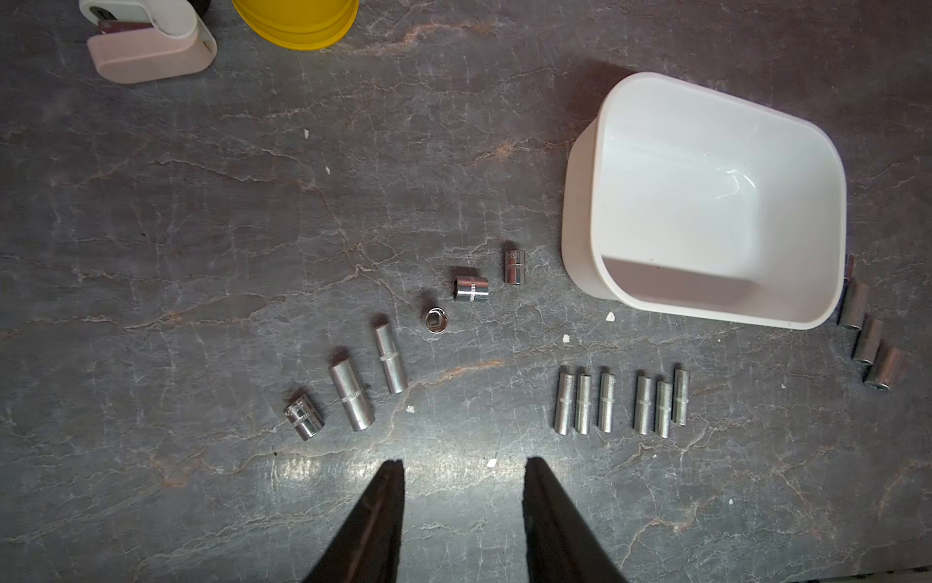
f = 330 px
How far are the gripper fingertips from the long thin socket near (645, 383)?
A. 20.5 in B. 80.3 in C. 10.3 in D. 40.5 in
C
Left or right: which way must the jaws travel to line up with the short socket near (302, 414)?
A. right B. left
B
If the hand keeps moving straight where it points, how far until the fingertips are level with the short socket near (302, 414)?
A. 1.4 in B. 4.0 in C. 2.4 in D. 0.8 in
B
